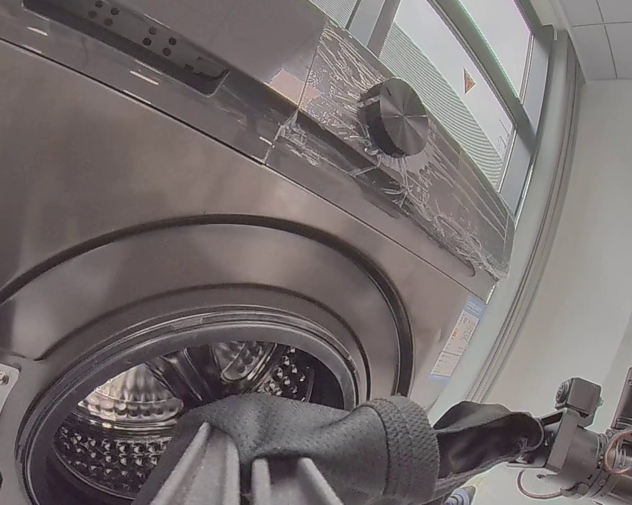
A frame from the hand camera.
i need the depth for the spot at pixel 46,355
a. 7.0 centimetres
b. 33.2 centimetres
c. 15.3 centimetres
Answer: c.
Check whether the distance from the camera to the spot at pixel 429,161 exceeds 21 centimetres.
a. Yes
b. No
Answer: a.
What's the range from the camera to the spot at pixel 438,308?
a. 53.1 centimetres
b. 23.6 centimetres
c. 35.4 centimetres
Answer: c.
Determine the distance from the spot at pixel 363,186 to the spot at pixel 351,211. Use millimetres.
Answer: 20 millimetres
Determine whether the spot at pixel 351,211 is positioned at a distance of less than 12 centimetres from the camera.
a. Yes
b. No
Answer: b.
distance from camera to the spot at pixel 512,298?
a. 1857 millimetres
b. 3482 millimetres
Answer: a.
